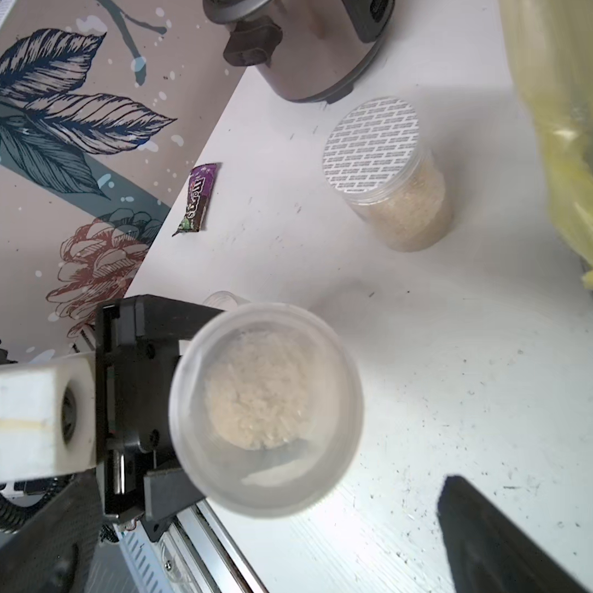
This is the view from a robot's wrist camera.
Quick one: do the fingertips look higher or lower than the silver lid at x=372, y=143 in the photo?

Lower

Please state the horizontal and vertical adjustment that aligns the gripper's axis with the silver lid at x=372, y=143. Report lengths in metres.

Right 0.081 m, up 0.050 m

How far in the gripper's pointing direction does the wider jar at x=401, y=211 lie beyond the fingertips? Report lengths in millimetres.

250 mm

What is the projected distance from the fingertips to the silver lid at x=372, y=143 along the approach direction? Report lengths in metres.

0.253 m

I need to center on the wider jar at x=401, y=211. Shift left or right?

Right

